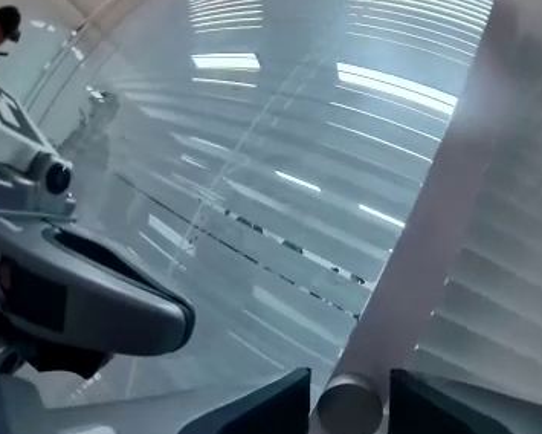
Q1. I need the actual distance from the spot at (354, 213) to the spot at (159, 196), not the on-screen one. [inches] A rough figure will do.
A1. 8 in

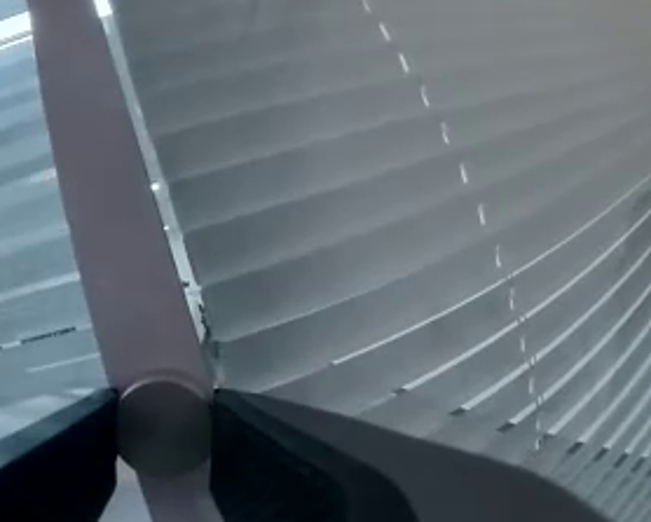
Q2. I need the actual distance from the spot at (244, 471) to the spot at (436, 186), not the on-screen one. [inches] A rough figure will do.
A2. 6 in

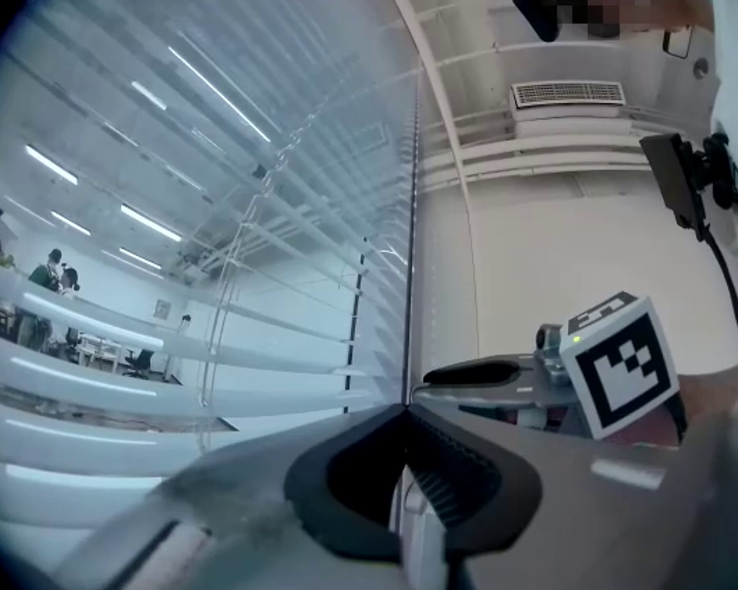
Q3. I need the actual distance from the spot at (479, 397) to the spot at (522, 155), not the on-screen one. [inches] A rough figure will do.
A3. 79 in

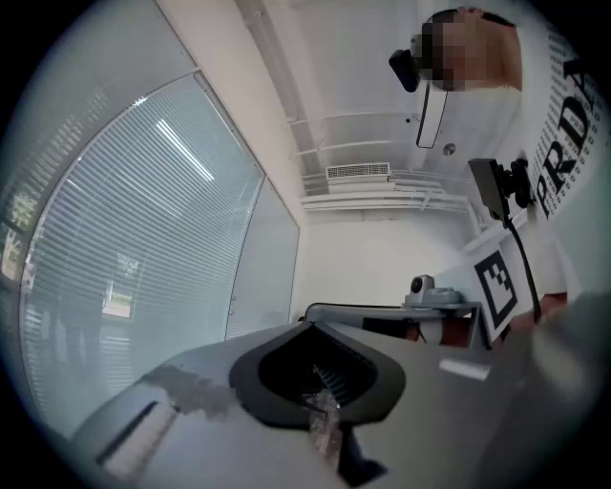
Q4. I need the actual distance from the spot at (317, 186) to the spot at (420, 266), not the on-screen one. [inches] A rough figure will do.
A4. 92 in

